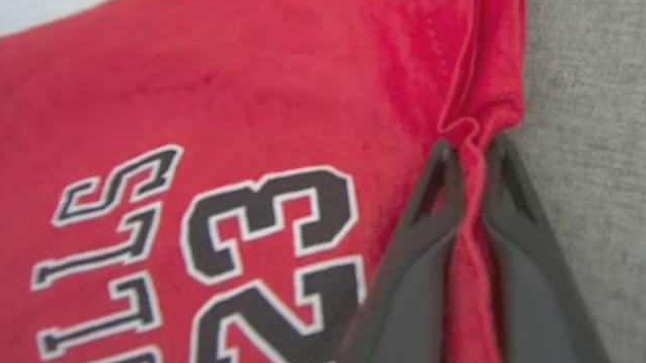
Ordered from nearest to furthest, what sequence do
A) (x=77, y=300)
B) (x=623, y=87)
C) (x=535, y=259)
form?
1. (x=535, y=259)
2. (x=623, y=87)
3. (x=77, y=300)

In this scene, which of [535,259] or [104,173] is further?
[104,173]

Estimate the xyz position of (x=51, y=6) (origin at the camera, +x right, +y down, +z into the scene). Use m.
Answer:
(-0.068, -0.045, 0.143)

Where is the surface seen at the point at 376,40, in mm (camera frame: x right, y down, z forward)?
(11, -29, 104)

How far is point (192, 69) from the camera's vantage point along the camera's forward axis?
11.8 centimetres

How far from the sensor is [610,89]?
0.286 ft

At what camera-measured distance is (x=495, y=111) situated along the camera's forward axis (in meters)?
0.089

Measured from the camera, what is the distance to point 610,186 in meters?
0.083

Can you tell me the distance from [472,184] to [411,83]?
0.027 meters

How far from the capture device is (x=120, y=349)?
0.334 ft

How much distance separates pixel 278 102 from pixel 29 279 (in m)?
0.057

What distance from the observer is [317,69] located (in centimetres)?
10.7

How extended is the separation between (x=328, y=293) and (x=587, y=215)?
0.047 metres

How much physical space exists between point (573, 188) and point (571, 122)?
1.3 centimetres

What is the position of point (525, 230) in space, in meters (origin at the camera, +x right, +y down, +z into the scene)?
(0.029, 0.008, 0.070)

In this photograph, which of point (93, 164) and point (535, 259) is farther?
point (93, 164)

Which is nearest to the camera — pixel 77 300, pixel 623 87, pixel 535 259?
pixel 535 259

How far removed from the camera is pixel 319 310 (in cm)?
8.9

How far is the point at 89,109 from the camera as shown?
12.3 cm

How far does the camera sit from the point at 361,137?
9.8 centimetres

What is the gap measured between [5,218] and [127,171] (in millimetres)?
28
